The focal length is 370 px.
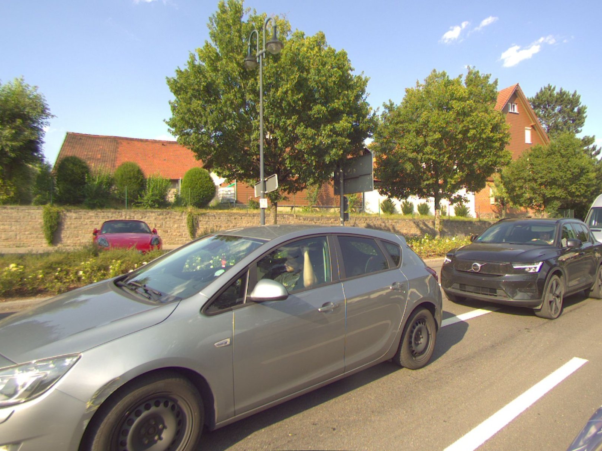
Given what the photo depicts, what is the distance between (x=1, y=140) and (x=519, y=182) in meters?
28.4

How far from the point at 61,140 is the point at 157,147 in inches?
349

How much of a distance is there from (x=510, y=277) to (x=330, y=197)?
75.7ft

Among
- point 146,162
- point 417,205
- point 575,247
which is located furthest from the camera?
point 146,162

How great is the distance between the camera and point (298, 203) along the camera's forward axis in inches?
1090

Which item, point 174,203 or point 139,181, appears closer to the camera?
point 139,181

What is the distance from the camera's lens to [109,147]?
130 ft

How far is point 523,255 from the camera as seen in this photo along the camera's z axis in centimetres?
576

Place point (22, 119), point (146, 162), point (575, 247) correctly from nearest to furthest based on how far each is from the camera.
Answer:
point (575, 247) < point (22, 119) < point (146, 162)

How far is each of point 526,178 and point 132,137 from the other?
128ft

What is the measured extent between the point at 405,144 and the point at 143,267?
15.2 m

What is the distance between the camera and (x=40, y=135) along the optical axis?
19998 mm

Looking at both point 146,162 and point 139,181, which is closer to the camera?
point 139,181

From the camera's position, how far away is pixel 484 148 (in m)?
16.8

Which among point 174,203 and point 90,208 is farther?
point 174,203

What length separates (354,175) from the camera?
14812mm

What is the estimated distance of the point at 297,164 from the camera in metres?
13.1

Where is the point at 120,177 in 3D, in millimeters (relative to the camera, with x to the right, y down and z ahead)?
(-10134, -2600, 21291)

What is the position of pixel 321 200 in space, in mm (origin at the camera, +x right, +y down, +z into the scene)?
(1585, -1881, 28429)

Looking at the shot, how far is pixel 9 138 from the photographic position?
56.4ft

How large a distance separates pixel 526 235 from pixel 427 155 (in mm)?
8450

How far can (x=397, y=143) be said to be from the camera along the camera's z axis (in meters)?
18.0

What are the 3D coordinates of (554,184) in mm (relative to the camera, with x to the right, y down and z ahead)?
(15776, -2463, 22746)
